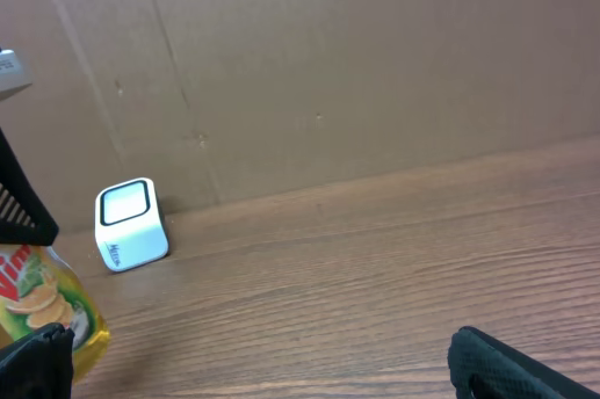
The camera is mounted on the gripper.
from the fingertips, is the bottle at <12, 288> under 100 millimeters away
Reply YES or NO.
NO
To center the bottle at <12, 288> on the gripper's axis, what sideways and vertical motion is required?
left by 152 millimeters / down by 63 millimeters
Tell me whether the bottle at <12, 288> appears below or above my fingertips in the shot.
above
